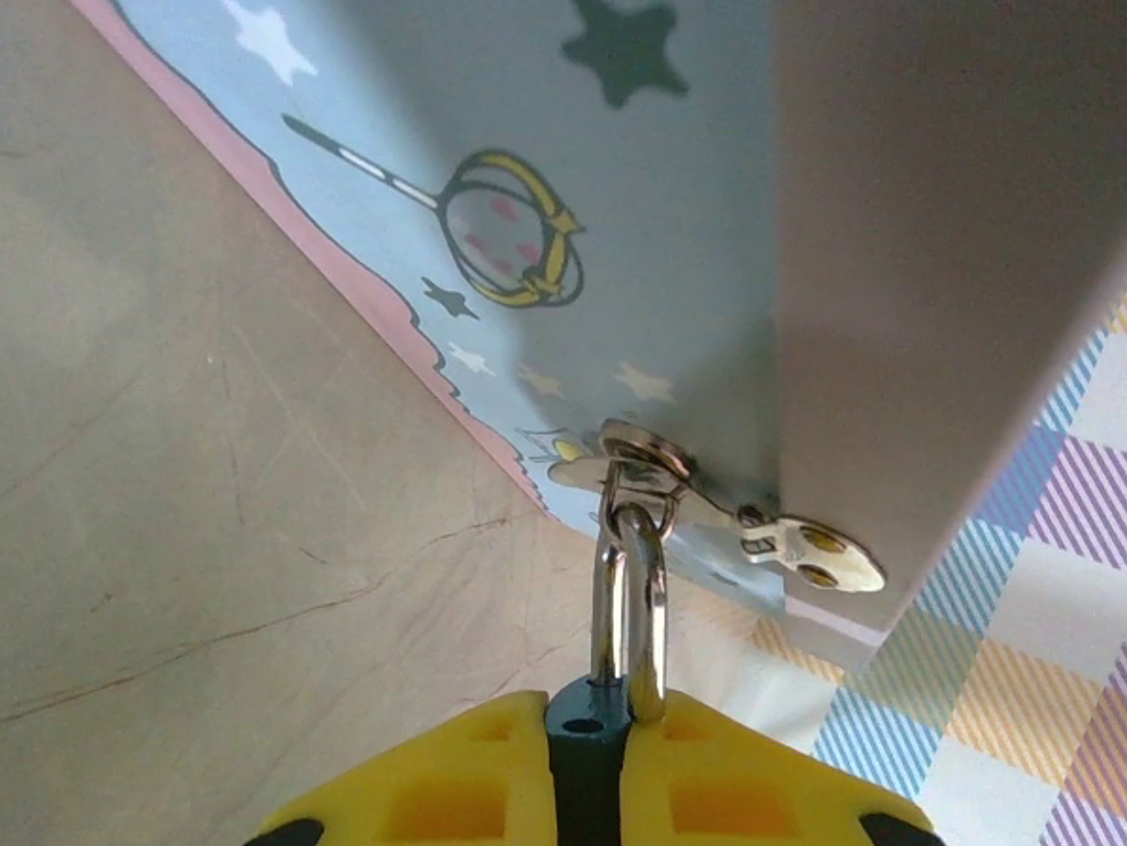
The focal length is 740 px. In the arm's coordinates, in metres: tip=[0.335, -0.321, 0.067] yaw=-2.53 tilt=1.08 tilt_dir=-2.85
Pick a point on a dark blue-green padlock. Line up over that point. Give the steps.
Dark blue-green padlock: at (588, 763)
Going straight down, the gripper lands at: (316, 594)
Error right in the picture ≈ -0.010 m, ignoring height (the point only appears right of the landing spot because of the viewpoint)
Error up in the picture ≈ 0.017 m, ignoring height (the point only appears below the landing spot because of the viewpoint)
Picture right, in the arm's axes = (cos(yaw), sin(yaw)) = (cos(-2.53), sin(-2.53)) = (-0.819, -0.574)
Picture up, in the arm's axes = (-sin(yaw), cos(yaw)) = (0.574, -0.819)
Move = error right × picture right + error up × picture up = -0.010 × (-0.819, -0.574) + 0.017 × (0.574, -0.819) = (0.018, -0.008) m
Target = tip + move = (0.335, -0.321) + (0.018, -0.008) = (0.353, -0.329) m
Distance to move = √(0.018² + (-0.008)²) = 0.01970 m
Already lined up (within 0.02 m)? 0.01970 < 0.02, so yes
